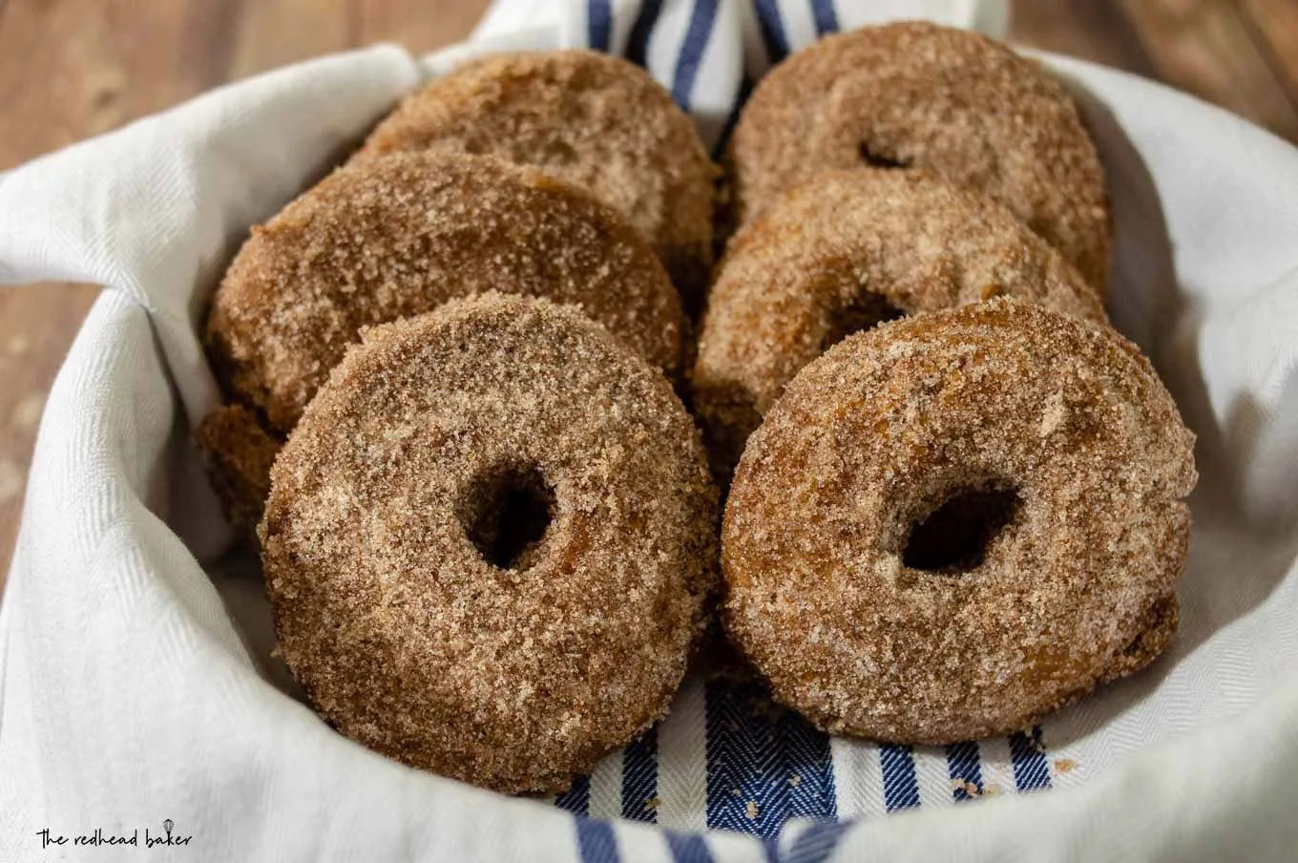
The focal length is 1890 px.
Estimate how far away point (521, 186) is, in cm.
36.3
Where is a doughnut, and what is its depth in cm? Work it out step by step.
Location: (493, 542)
Edge pixels: (482, 784), (501, 297)
Span in the image = √((501 − 482)² + (784 − 297)²) = 487 px
Actual span ≈ 8.4 cm
Distance from the camera = focal length × actual span / span in the image = 1890 × 8.4 / 487 = 32.6 cm
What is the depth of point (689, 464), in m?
0.339
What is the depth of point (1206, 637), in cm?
34.0
